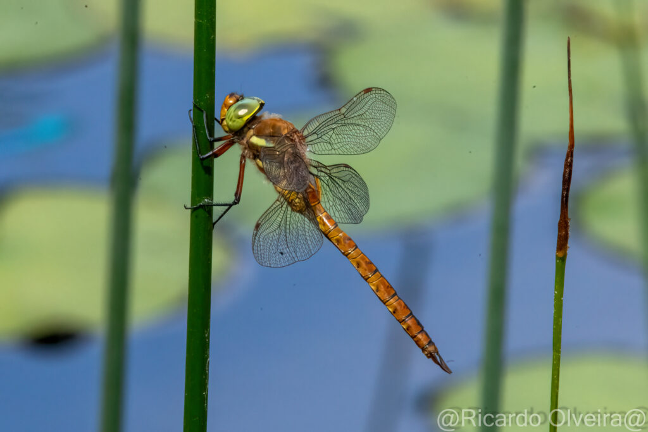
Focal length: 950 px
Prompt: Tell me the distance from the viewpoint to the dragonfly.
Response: 17.1 centimeters

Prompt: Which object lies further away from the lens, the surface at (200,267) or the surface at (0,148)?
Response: the surface at (0,148)

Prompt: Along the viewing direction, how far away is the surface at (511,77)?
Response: 14.6 centimeters

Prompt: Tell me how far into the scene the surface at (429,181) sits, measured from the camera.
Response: 25.5 centimeters

